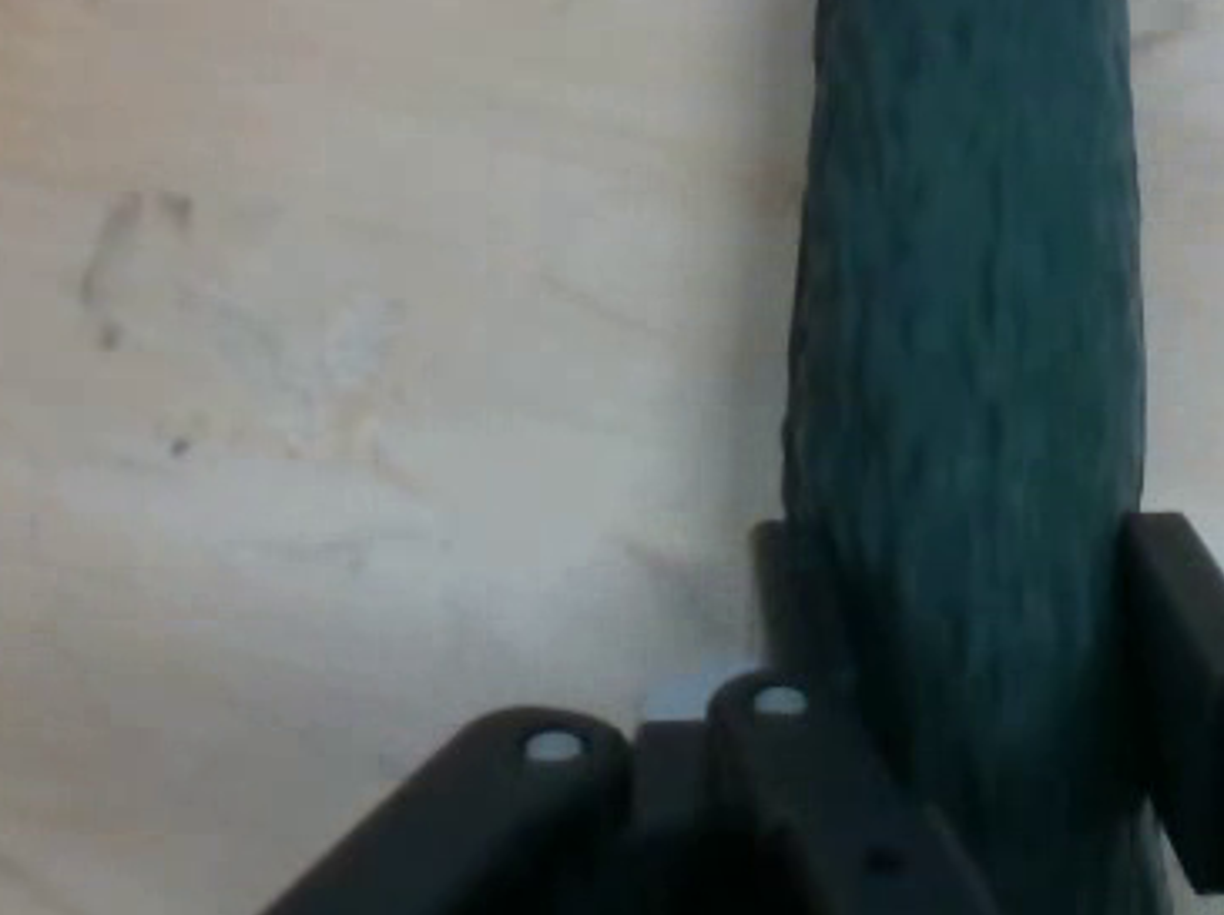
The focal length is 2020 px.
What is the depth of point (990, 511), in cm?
18.9
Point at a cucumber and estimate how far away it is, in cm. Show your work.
Pixel: (964, 437)
Edges: (799, 276), (1138, 270)
Size in pixels = √((1138 − 799)² + (276 − 270)²) = 339 px
True size ≈ 3.4 cm
Distance = focal length × true size / size in pixels = 2020 × 3.4 / 339 = 20.3 cm
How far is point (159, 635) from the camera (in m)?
0.245
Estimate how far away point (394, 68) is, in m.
0.264
